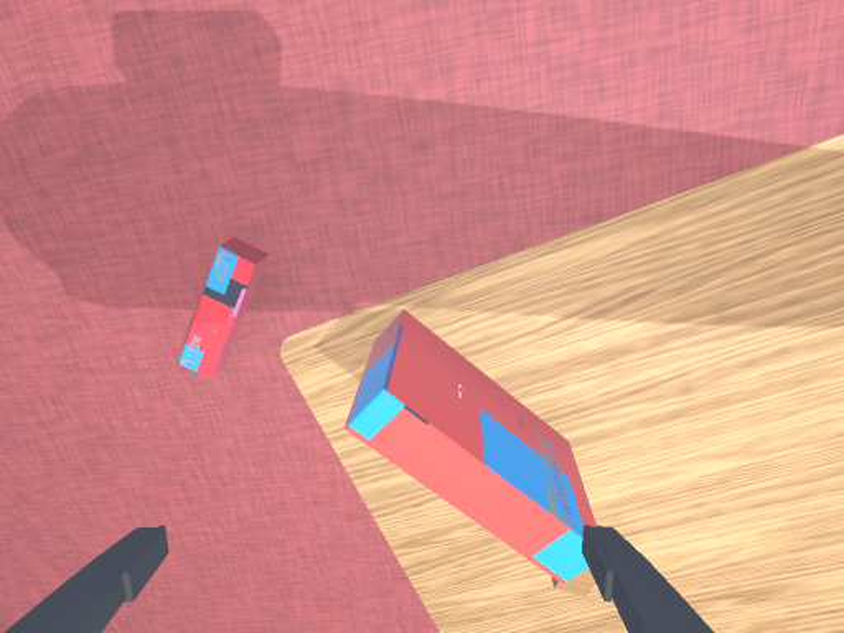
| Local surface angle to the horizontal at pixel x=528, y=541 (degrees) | 0 |
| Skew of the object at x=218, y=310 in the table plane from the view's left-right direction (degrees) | 63 |
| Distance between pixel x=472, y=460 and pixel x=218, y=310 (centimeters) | 17.8 |
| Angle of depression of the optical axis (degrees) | 66 |
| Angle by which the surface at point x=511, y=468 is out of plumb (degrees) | 0 |
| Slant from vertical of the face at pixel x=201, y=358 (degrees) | 90 |
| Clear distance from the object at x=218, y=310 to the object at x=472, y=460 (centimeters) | 8.4 |
